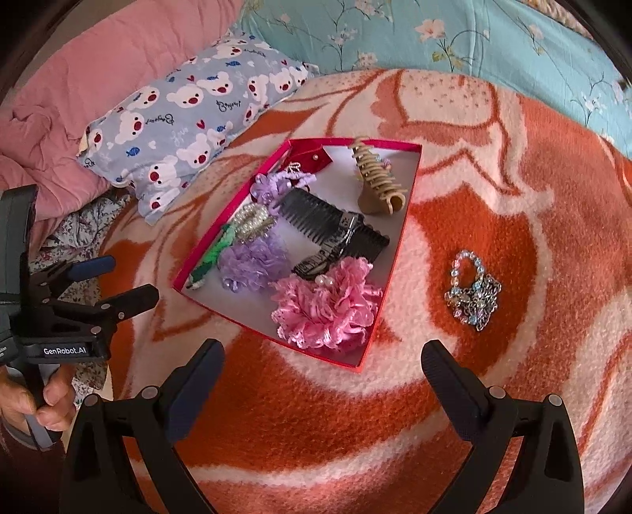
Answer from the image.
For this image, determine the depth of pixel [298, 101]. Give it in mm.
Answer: About 468 millimeters from the camera.
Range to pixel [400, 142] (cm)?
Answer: Estimated at 28.1 centimeters.
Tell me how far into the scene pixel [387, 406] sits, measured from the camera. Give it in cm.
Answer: I'd say 15.7 centimeters.
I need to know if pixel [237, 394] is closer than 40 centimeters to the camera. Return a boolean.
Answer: True
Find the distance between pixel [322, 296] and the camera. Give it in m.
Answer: About 0.170 meters from the camera.
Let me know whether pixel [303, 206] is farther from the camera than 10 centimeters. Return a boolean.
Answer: True
